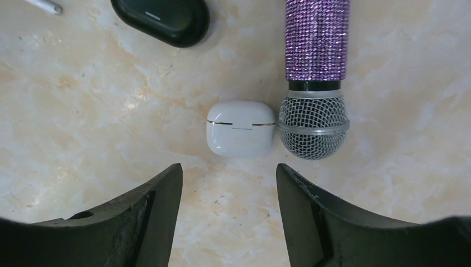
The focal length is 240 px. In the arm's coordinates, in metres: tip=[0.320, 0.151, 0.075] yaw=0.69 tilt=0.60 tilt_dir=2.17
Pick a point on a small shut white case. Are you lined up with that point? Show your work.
Small shut white case: at (241, 128)
Spot straight below the gripper: (227, 149)
Error right in the image ≈ 0.010 m
Error up in the image ≈ 0.017 m
Image right, in the arm's axes = (cos(yaw), sin(yaw)) = (cos(0.69), sin(0.69)) = (0.771, 0.637)
Image up, in the arm's axes = (-sin(yaw), cos(yaw)) = (-0.637, 0.771)
Move = error right · image right + error up · image up = 0.010 · (0.771, 0.637) + 0.017 · (-0.637, 0.771) = (-0.003, 0.019) m
Goal = tip + move = (0.320, 0.151) + (-0.003, 0.019) = (0.317, 0.170) m
Length of the move = √((-0.003)² + 0.019²) = 0.019 m
Lined up (within 0.02 m)? 0.019 < 0.02, so yes
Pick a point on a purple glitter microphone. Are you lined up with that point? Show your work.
Purple glitter microphone: at (314, 84)
Spot straight below the gripper: (227, 149)
Error right in the image ≈ 0.056 m
Error up in the image ≈ 0.050 m
Image right, in the arm's axes = (cos(yaw), sin(yaw)) = (cos(0.69), sin(0.69)) = (0.771, 0.637)
Image up, in the arm's axes = (-sin(yaw), cos(yaw)) = (-0.637, 0.771)
Move = error right · image right + error up · image up = 0.056 · (0.771, 0.637) + 0.050 · (-0.637, 0.771) = (0.011, 0.074) m
Goal = tip + move = (0.320, 0.151) + (0.011, 0.074) = (0.331, 0.225) m
Length of the move = √(0.011² + 0.074²) = 0.075 m
Lined up (within 0.02 m)? 0.075 ≥ 0.02, so no
